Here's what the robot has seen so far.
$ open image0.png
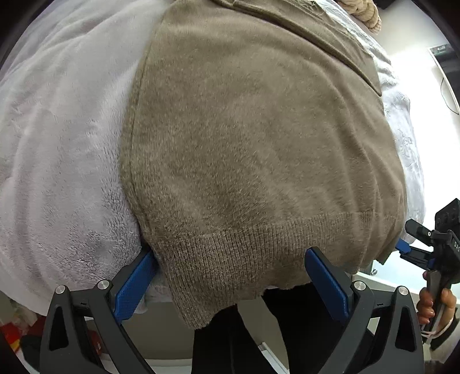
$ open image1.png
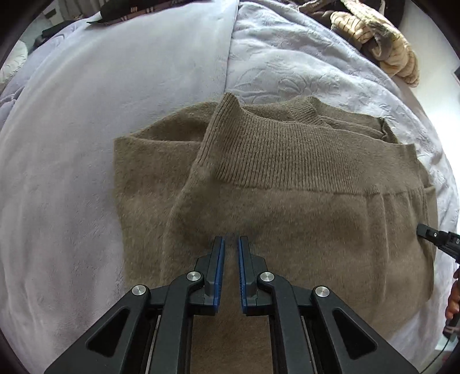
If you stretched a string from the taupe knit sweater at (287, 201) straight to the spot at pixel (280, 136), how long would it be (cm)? 5.7 centimetres
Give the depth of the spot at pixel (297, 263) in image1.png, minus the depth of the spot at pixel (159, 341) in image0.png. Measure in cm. -45.1 centimetres
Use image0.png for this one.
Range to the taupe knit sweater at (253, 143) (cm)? 11.8 centimetres
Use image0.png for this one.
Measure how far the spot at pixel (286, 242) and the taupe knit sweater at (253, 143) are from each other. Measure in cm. 7.1 centimetres
